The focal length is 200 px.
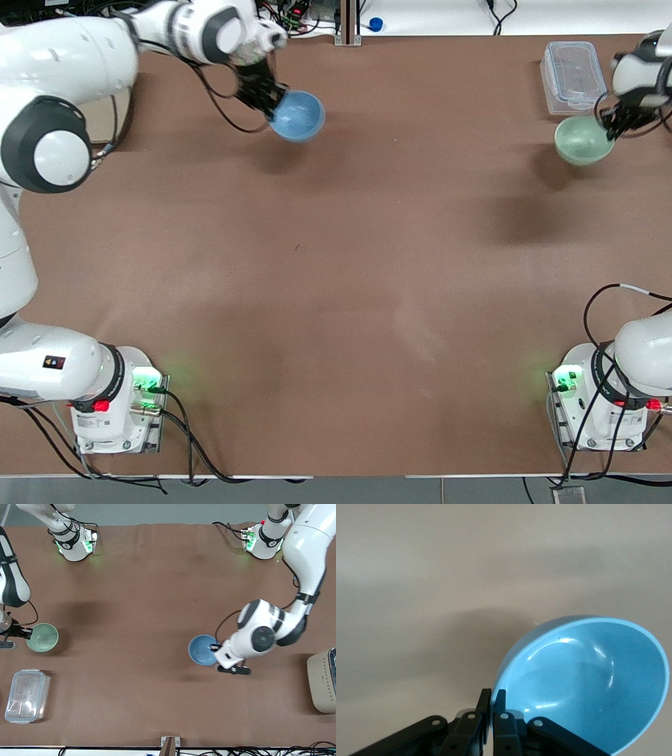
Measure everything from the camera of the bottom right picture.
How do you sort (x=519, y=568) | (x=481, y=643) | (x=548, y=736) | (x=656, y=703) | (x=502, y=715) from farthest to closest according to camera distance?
(x=481, y=643) > (x=519, y=568) > (x=656, y=703) > (x=502, y=715) > (x=548, y=736)

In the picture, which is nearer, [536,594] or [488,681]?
[536,594]

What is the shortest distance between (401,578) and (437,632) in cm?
6.9

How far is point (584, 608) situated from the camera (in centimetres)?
25.9

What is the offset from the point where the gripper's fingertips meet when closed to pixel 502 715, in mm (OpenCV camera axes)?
(9, -14, -45)

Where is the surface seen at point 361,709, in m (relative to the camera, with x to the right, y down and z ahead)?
(-0.186, 0.099, 0.259)

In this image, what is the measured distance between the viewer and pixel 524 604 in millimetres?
247

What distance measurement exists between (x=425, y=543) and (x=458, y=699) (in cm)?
19.6

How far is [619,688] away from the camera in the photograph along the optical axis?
0.187 meters

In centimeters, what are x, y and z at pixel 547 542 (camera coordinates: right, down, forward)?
(4.8, -10.1, 22.9)

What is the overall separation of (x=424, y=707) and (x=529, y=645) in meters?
0.206

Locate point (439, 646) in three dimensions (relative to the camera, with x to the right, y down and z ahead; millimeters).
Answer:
(-81, 17, 248)

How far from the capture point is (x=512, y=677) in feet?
0.611

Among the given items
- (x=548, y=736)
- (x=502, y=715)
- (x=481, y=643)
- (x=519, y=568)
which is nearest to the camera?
(x=548, y=736)

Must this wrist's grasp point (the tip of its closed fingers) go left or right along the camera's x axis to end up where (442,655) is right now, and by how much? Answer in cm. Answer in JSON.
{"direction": "left", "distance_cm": 6.8}

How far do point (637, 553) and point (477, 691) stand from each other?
266 mm

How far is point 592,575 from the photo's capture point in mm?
248

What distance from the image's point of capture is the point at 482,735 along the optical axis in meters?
0.124

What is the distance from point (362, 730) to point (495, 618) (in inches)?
9.20

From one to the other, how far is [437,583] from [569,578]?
15.4cm

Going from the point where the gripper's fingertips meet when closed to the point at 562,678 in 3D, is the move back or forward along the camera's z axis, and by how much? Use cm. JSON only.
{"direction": "forward", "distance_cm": 3.2}

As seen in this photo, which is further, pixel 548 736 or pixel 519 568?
pixel 519 568

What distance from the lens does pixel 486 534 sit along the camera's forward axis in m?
0.218

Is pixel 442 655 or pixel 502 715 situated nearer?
pixel 502 715

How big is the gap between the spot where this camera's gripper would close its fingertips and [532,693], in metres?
0.048

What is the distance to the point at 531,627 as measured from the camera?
0.258 meters

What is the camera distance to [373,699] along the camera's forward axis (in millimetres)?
258
